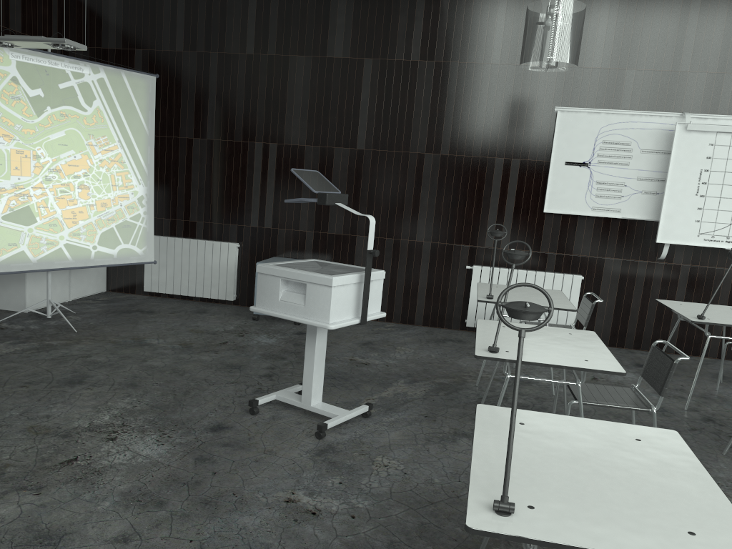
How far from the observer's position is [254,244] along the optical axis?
6.75m

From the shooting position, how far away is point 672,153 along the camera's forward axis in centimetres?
568

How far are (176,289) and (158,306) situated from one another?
1.20ft

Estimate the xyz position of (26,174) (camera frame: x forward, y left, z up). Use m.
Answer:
(5.15, 2.76, 0.81)

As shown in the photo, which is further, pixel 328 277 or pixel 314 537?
pixel 328 277

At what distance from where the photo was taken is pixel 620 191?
19.6 feet

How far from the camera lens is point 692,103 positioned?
19.1ft

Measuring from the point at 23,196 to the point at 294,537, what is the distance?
396 centimetres

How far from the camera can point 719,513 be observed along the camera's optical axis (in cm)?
166

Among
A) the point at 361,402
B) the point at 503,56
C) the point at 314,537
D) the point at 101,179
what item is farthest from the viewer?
the point at 503,56

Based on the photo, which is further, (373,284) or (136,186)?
(136,186)

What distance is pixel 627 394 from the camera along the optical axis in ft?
11.2

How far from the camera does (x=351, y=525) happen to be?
272 centimetres

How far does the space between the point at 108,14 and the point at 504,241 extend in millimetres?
4800

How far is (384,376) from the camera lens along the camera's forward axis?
4.78 metres

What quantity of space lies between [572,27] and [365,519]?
122 inches

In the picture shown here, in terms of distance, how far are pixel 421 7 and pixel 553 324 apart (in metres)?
3.33

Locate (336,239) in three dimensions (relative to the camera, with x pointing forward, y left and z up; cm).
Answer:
(658, 31, 36)

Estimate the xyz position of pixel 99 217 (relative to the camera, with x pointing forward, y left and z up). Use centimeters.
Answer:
(572, 241, 51)

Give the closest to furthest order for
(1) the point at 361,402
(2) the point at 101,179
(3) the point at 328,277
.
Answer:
(3) the point at 328,277
(1) the point at 361,402
(2) the point at 101,179

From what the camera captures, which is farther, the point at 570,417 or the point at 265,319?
the point at 265,319

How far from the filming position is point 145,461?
10.3 ft

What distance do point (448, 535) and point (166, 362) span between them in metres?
2.77
